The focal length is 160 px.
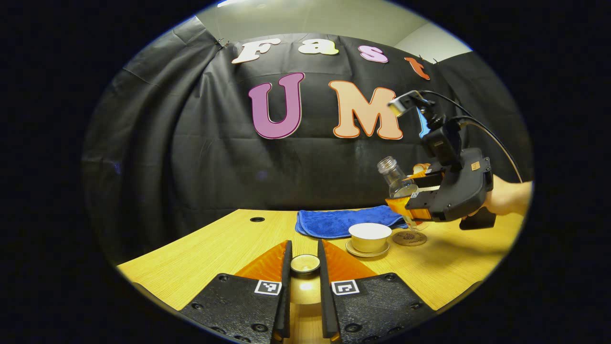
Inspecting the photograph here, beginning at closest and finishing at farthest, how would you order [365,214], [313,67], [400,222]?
[400,222] → [365,214] → [313,67]

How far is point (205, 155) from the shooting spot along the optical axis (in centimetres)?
53.6

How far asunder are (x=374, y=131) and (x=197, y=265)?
73.0cm

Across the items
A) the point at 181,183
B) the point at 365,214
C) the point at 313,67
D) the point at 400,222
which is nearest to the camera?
the point at 400,222

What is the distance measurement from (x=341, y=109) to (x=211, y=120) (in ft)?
1.833

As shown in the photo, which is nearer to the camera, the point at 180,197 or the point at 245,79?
the point at 180,197

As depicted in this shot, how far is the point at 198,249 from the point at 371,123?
73.4 cm

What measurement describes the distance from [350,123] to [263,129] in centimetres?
35.5

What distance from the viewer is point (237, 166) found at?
0.608m

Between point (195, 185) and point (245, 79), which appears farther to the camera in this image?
point (245, 79)

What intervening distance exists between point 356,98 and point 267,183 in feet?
1.824

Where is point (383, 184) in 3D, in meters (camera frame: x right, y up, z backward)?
(0.337, -0.043, -0.595)

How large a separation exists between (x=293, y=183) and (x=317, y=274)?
529 millimetres

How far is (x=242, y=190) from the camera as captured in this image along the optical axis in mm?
620

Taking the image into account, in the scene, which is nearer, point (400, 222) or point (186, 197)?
point (400, 222)

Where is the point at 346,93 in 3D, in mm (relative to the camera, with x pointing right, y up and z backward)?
(177, 389, -537)

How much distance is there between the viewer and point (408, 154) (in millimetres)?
570

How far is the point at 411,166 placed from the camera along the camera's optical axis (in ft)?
1.881

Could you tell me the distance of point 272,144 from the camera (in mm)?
603

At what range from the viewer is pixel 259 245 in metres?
0.300

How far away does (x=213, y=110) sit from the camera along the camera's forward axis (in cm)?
54.4

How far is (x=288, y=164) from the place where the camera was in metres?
0.609

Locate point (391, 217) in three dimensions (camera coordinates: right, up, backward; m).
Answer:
(0.256, -0.140, -0.384)
